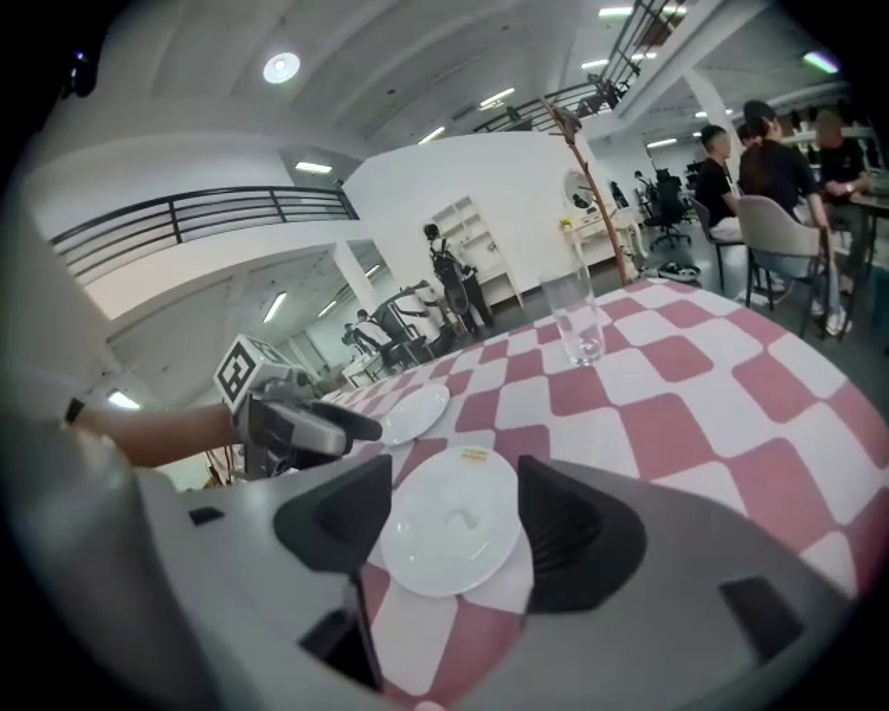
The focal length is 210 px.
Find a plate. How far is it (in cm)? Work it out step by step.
Position in the image: (424, 406)
Opposite edges: (385, 443), (444, 384)
Size in pixels = √((444 − 385)² + (443 − 384)²) = 83 px
True size ≈ 15.4 cm
Depth = focal length × true size / size in pixels = 210 × 15.4 / 83 = 39.0 cm
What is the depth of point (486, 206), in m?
2.88
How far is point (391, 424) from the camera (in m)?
0.39
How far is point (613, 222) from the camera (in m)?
2.17
